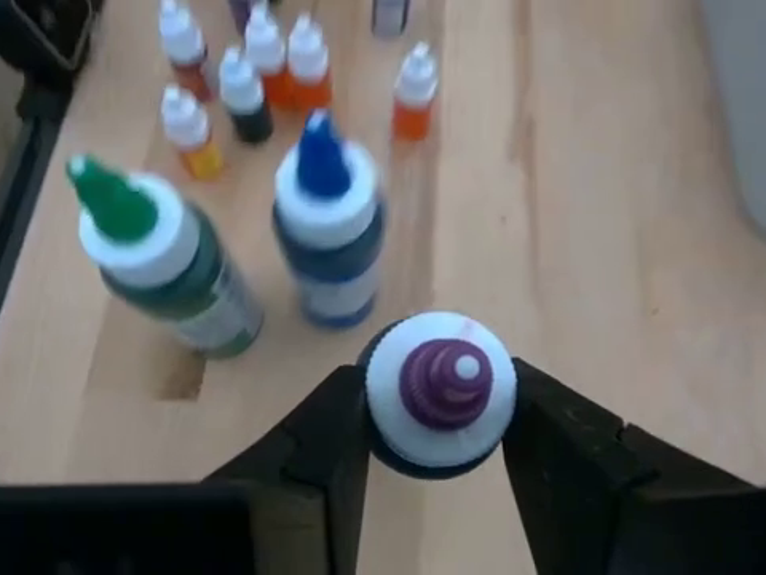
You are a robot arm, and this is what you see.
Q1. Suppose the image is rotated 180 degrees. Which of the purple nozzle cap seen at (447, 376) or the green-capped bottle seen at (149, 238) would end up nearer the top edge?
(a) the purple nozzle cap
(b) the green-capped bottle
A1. a

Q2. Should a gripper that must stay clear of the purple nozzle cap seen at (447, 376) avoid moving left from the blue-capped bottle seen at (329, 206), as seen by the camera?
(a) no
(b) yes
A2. a

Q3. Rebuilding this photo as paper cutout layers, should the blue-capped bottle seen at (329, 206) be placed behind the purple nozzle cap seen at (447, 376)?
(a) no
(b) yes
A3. b

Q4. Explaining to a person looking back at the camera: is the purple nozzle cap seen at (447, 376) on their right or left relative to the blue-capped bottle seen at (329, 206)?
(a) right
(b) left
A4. b

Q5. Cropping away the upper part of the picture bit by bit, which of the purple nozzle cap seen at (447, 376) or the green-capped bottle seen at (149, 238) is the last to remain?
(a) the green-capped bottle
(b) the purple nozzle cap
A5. b

